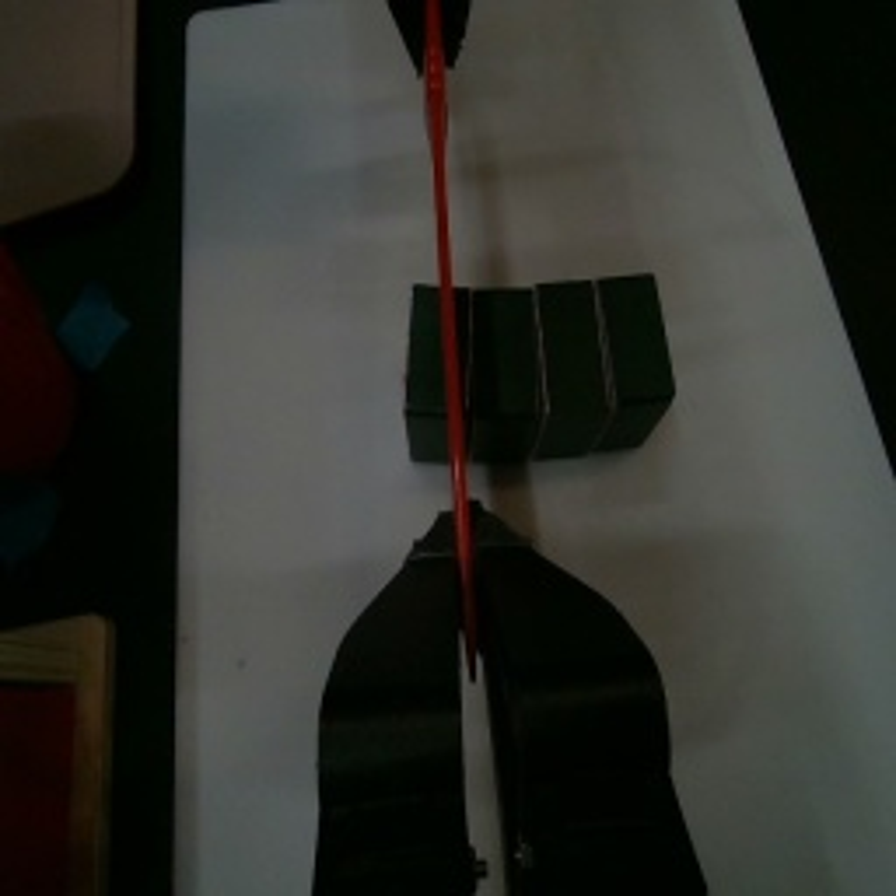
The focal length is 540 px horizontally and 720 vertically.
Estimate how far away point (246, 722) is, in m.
0.162
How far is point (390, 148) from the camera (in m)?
0.213
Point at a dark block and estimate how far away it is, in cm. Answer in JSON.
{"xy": [638, 365], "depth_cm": 15.3}
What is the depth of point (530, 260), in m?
0.202
